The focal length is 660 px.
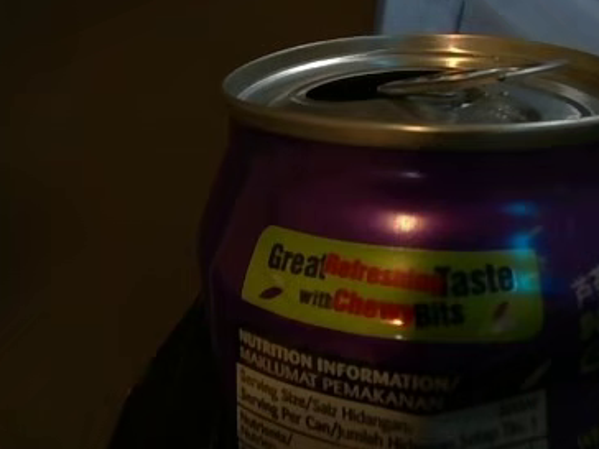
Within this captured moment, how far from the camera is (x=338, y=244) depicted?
2.28 inches

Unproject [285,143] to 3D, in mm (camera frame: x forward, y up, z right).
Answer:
(61, 7, -1)

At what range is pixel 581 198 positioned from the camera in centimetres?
5.7

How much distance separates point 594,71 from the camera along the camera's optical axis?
74 millimetres

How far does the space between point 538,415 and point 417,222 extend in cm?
2.0

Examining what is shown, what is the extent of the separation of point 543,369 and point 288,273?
2.4 cm

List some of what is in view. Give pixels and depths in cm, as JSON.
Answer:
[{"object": "purple can", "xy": [440, 306], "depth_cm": 5.5}]

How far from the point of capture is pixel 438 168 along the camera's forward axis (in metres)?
0.055

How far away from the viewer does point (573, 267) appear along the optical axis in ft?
0.183

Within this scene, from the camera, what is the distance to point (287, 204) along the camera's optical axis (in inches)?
2.39

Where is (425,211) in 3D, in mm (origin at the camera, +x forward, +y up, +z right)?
(56, 1, 11)

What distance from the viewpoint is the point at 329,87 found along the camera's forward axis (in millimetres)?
77

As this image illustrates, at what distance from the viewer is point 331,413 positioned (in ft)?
0.193
